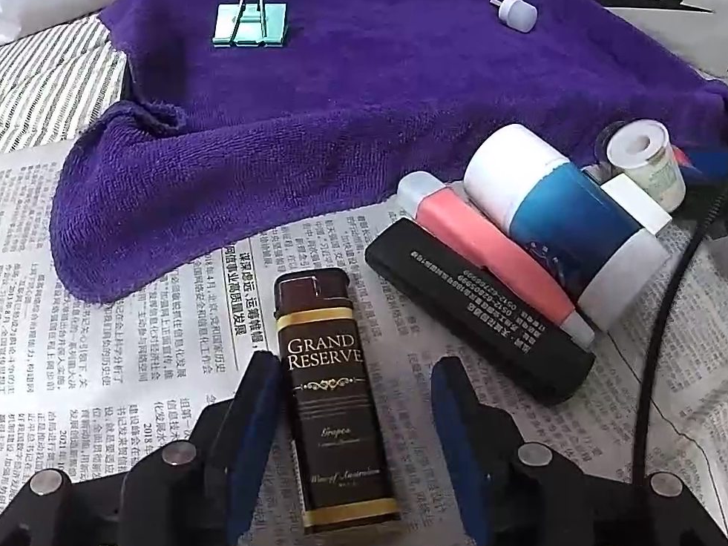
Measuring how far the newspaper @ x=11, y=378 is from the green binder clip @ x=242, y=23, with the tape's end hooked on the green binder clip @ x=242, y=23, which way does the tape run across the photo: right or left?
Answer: Left
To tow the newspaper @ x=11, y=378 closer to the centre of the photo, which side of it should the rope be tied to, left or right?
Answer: Right
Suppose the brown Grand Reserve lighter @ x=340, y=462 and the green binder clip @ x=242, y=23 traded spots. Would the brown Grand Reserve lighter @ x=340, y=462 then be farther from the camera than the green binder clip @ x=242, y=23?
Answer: Yes
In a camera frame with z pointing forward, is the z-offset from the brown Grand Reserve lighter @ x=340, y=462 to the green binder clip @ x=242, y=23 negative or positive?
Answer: Positive
